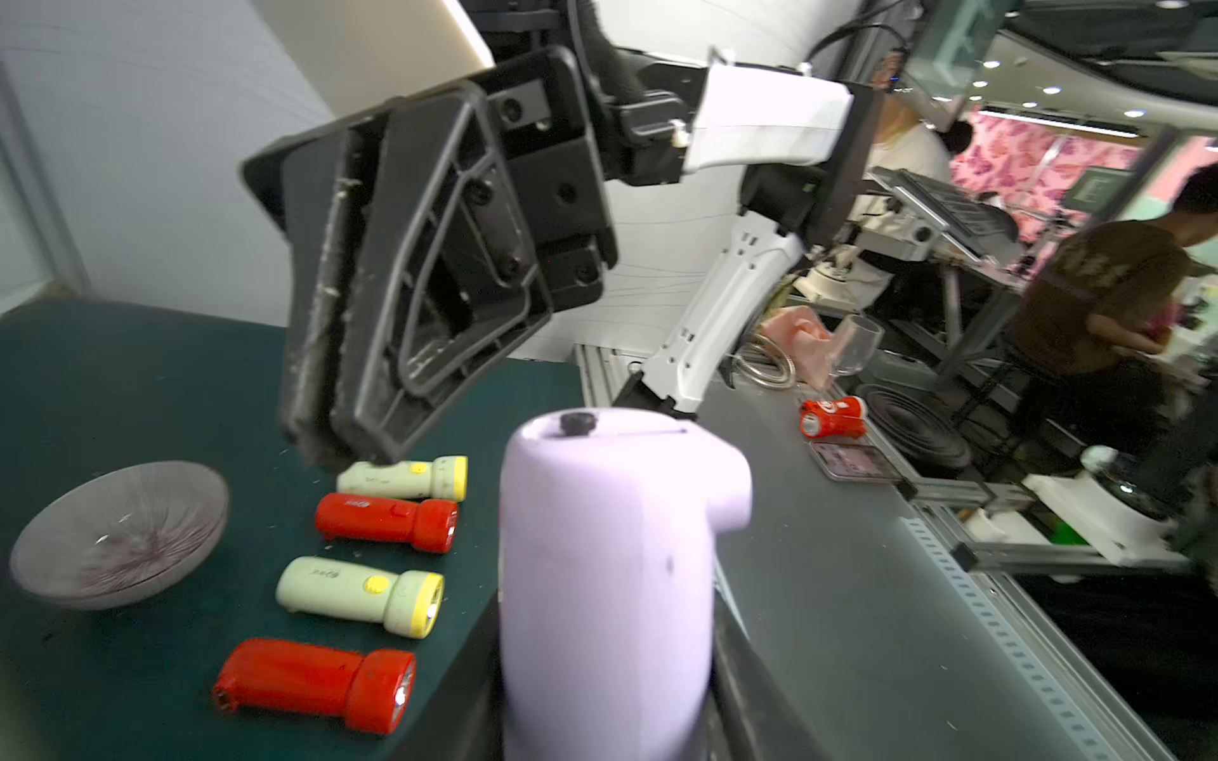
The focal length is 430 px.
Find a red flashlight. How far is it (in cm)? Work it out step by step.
Position in the image: (276, 675)
Edges: (223, 667), (410, 695)
Apparent size = √((410 - 223)² + (695 - 667)²) = 189 px
Actual size ≈ 12.5 cm
Depth = focal length × actual size / apparent size = 430 × 12.5 / 189 = 28.4 cm
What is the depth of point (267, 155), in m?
0.115
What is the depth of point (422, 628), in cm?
34.4
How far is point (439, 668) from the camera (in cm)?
34.9
